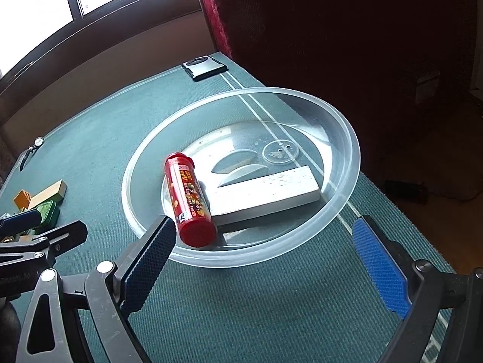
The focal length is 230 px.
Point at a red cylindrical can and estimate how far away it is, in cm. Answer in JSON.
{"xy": [193, 219], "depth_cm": 15.6}
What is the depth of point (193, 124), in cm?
28.9
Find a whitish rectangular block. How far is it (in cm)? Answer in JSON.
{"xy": [260, 196], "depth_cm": 18.6}
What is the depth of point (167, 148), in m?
0.266
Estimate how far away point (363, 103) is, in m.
0.770
